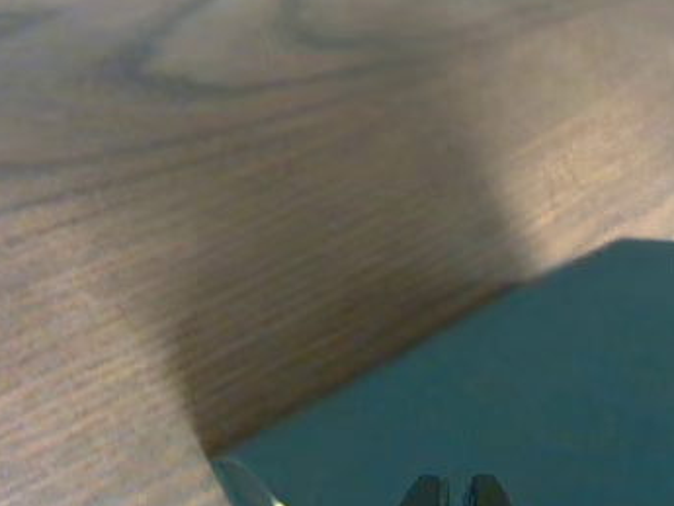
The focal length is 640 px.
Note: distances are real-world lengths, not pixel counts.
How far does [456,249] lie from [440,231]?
0.014 metres

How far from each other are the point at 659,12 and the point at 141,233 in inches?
16.58

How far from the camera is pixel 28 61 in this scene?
0.321m

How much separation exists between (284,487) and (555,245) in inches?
9.71

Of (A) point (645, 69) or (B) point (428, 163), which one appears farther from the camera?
(A) point (645, 69)

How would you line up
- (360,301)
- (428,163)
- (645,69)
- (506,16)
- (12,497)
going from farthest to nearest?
(645,69), (506,16), (428,163), (360,301), (12,497)

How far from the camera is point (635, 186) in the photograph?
41.7 cm

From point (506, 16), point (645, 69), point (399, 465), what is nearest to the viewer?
point (399, 465)

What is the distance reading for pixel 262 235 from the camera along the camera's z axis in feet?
1.082

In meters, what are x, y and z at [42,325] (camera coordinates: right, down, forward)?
(-0.122, 0.031, 0.291)

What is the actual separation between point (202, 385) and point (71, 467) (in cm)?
6.0

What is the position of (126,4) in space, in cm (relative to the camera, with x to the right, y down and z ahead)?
(-10.2, -12.3, 34.3)

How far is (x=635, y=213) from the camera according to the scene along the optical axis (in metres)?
0.411

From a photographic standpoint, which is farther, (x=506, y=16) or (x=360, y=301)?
(x=506, y=16)

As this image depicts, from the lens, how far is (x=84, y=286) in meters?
0.300

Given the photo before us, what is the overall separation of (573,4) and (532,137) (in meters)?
0.123

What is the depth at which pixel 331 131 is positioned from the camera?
14.08 inches

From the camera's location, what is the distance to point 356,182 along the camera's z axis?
35.3 centimetres

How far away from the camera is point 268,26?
364 mm

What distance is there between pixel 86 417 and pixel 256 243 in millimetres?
107

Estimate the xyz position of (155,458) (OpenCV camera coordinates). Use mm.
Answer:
(-77, 89, 288)

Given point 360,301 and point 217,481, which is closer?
point 217,481

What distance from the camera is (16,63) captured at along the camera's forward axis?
1.048 feet
